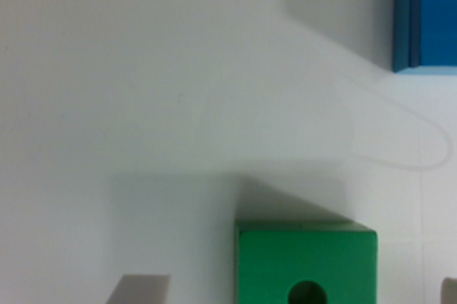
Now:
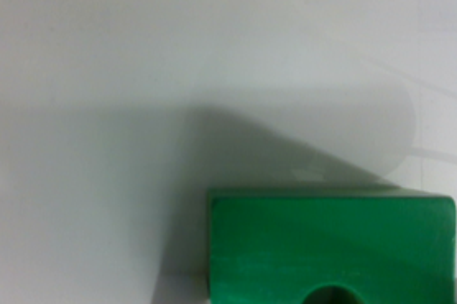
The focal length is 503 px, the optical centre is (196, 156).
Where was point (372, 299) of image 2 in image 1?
[328, 287]
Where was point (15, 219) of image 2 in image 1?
[117, 242]
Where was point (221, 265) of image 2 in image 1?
[244, 269]
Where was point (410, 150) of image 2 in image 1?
[356, 197]
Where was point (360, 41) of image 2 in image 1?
[325, 132]
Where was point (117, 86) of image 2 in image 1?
[177, 161]
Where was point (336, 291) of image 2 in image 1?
[311, 284]
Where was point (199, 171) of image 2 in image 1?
[228, 212]
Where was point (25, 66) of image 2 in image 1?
[122, 150]
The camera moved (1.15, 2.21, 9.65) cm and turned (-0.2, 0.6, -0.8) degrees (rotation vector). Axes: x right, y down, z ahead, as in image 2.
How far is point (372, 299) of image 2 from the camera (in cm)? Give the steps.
In image 1: (328, 287)
Lens distortion: small
Corrected for the turn = (328, 287) rotated by (0.2, -0.6, 0.8) degrees = (320, 287)
Shift in x = 320 − 372 = -52 px
Pixels from centre = 320 − 196 = 124 px
Depth = (focal length × move right − pixels from centre × move ahead) ÷ shift = (503 × 1.15 − 124 × 9.65) ÷ (-52) = (578.45 − 1196.6) ÷ (-52) = -618.15 ÷ (-52) = 11.9 cm
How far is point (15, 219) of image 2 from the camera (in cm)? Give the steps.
In image 1: (117, 242)
Lens distortion: small
Corrected for the turn = (117, 242) rotated by (0.2, -0.6, 0.8) degrees = (110, 239)
Shift in x = 110 − 15 = 95 px
Pixels from centre = 110 − 196 = -86 px
Depth = (focal length × move right − pixels from centre × move ahead) ÷ shift = (503 × 1.15 − (-86) × 9.65) ÷ 95 = (578.45 − (-829.9)) ÷ 95 = 1408.35 ÷ 95 = 14.8 cm
